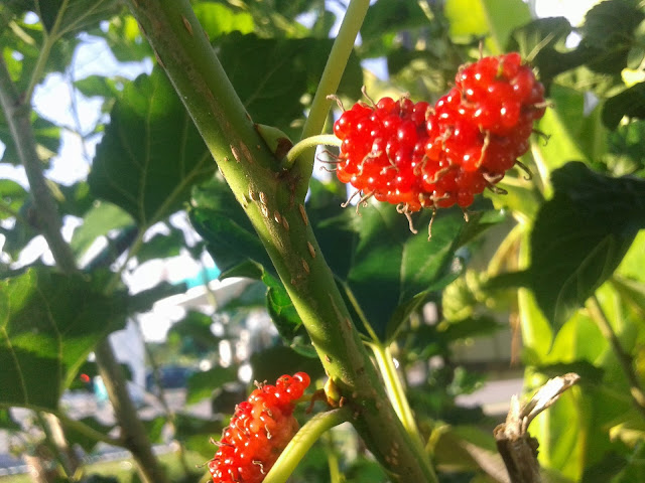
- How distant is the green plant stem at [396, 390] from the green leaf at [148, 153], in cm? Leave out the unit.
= 8.1
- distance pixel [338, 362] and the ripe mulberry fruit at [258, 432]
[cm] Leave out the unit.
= 1.6
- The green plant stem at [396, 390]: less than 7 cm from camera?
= Nope.
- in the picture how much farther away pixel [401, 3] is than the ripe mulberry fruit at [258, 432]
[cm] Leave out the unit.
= 10.4
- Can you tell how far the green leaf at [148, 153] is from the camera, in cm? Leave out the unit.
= 20.2
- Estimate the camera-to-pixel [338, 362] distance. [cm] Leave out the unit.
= 13.2
